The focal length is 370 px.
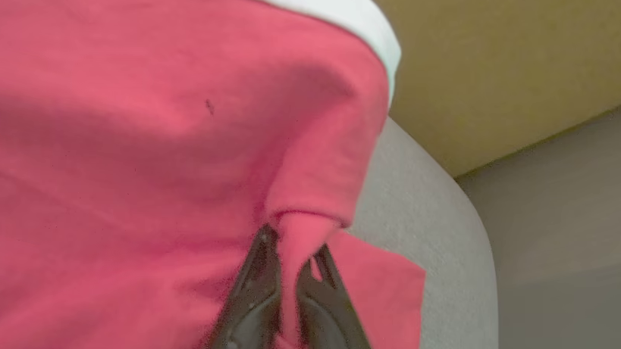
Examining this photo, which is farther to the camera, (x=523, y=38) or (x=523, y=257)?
(x=523, y=257)

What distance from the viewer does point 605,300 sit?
0.354m

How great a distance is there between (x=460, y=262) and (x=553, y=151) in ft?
0.664

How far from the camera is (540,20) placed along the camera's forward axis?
34.5 cm

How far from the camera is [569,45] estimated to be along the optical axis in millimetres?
353

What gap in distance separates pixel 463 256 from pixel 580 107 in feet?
0.623

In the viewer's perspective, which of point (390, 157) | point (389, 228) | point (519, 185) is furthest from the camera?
point (519, 185)

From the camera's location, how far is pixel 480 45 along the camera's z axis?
1.228 ft

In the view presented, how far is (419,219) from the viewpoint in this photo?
36.1cm

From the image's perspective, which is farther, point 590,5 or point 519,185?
point 519,185

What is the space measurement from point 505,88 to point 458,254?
0.175m

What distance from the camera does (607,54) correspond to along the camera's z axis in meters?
0.352

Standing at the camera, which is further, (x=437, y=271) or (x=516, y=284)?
(x=516, y=284)

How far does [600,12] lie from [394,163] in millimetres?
207

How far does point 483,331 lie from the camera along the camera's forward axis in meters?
0.352

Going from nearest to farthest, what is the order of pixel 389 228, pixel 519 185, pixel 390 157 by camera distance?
pixel 389 228 < pixel 390 157 < pixel 519 185

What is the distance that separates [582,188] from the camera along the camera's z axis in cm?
42.0

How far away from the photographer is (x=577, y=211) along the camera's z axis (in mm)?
411

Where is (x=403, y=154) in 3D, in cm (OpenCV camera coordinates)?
(9.8, -2.0, 40.9)

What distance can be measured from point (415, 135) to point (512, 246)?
17.2 cm

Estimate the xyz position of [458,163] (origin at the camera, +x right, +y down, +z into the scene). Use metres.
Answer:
(0.187, -0.013, 0.493)

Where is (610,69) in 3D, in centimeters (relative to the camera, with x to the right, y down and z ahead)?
(27.3, -9.6, 36.1)

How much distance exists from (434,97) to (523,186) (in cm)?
16.8
